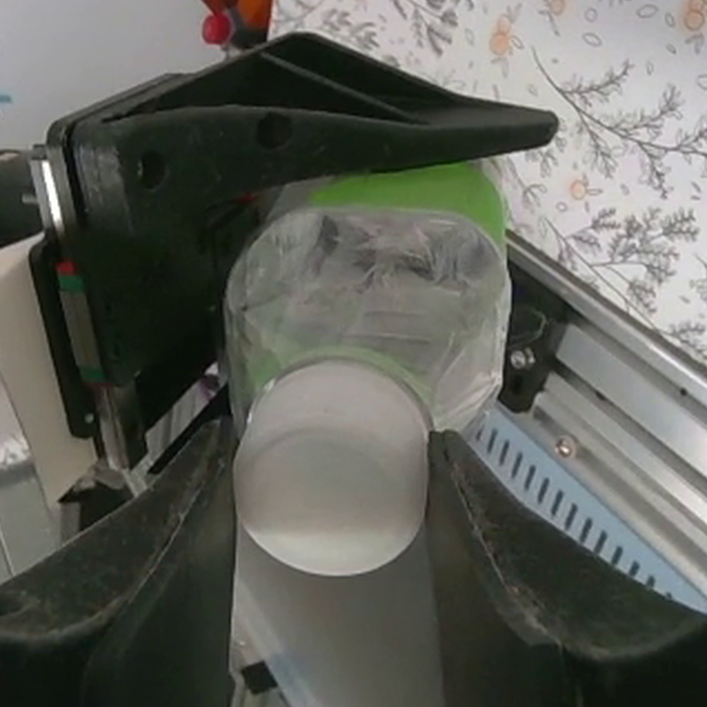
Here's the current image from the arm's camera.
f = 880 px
the bottle, width
(Unit: mm)
Answer: around 58 mm
Which is nearer in depth, the bottle or the white cap?
Answer: the white cap
How distant is the bottle at x=370, y=299 from the white cap at x=330, y=467? (Unit: mm)
Answer: around 42 mm
